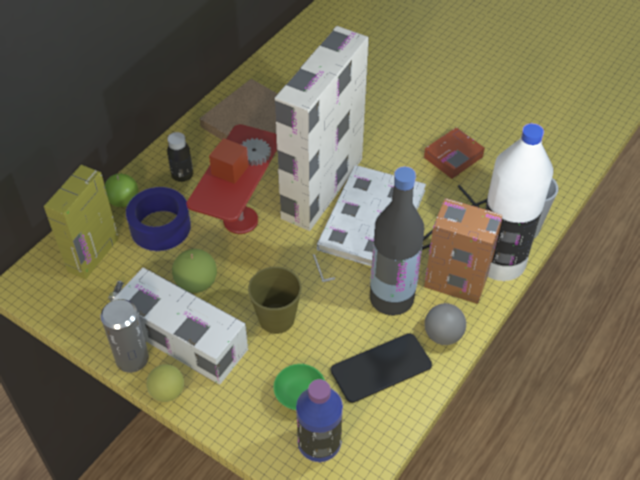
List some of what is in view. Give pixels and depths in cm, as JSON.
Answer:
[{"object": "bottle", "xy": [518, 201], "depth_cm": 139.8}, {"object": "gear", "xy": [257, 151], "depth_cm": 154.3}]

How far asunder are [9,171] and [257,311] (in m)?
0.502

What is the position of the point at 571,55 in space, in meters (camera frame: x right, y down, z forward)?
(0.527, -0.387, 1.923)

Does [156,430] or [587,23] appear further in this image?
[156,430]

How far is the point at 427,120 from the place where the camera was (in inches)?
70.87

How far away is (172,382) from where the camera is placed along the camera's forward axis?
1.375 m

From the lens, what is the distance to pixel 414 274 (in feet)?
4.734

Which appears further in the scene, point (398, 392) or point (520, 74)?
point (520, 74)

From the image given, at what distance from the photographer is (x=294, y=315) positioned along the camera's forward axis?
4.818 ft

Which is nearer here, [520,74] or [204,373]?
[204,373]

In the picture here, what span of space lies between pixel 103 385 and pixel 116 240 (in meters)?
0.682

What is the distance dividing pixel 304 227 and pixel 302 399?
1.397 ft

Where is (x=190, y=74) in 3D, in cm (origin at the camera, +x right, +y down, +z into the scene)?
(-26.6, -34.0, 188.5)

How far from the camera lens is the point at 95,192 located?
1485 millimetres

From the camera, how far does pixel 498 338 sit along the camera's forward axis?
2.545 metres

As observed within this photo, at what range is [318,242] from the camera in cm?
158.6

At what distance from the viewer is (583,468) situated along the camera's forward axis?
230.4 centimetres

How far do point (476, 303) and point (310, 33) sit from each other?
759mm
